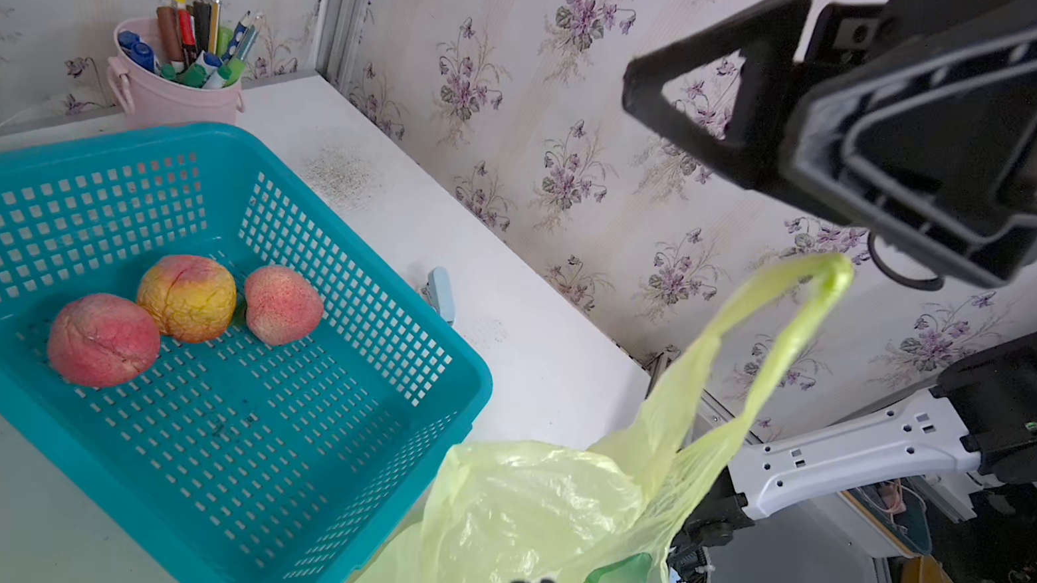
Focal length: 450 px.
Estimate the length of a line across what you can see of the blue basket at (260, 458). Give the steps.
Real size ~ 27.6 cm
Opposite edges: (51, 458), (306, 186)
Apparent size = sqrt((306 - 51)**2 + (458 - 186)**2) = 373 px
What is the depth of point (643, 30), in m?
0.58
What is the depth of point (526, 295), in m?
0.69
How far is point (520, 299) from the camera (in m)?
0.68
